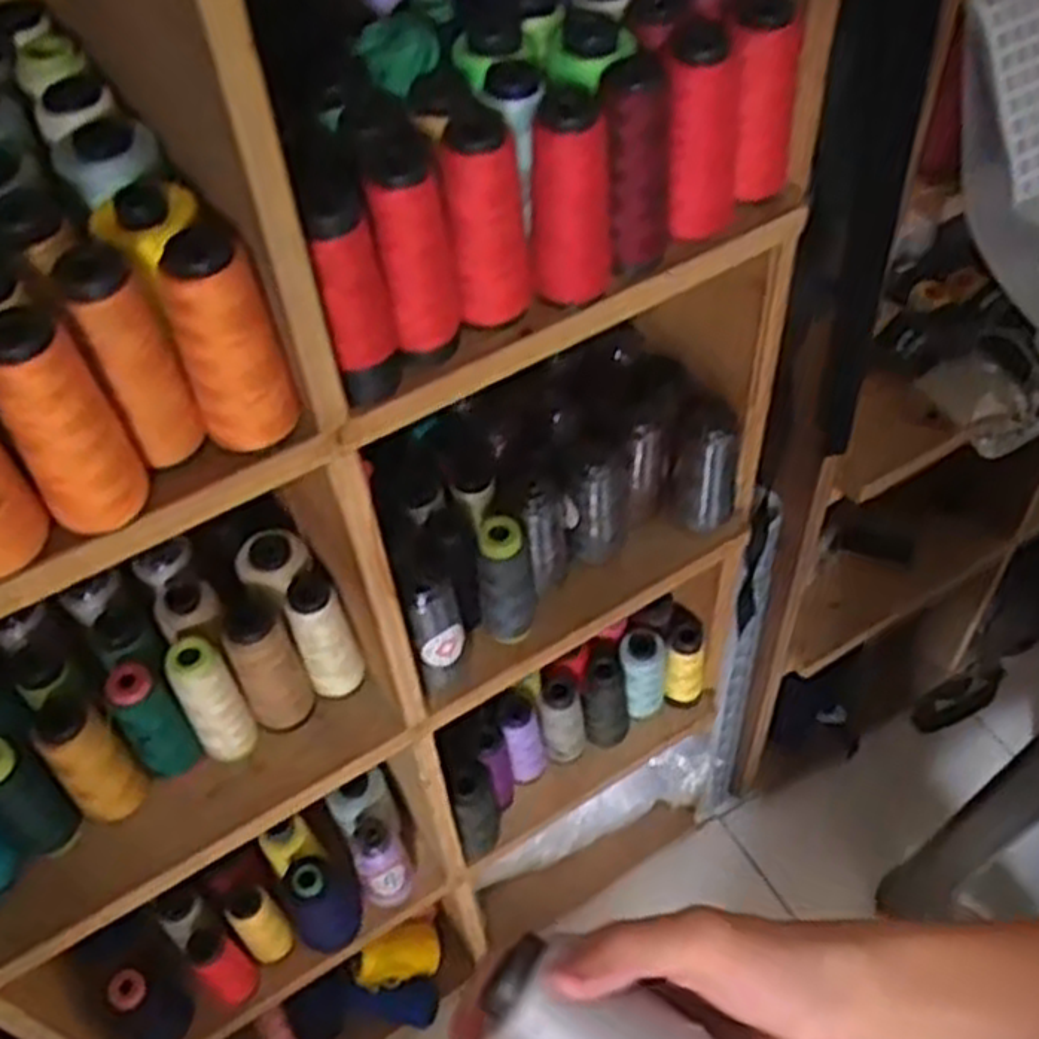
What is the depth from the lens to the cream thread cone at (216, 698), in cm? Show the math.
Edge pixels: (180, 639), (243, 758)
Physical size parallel to the image plane ≈ 9.6 cm
Size in pixels = sqrt((243 - 180)^2 + (758 - 639)^2) = 135 px
Focal length ≈ 1060 px
Distance from the camera = focal length * physical size / size in pixels = 1060 * 9.6 / 135 = 75.4 cm
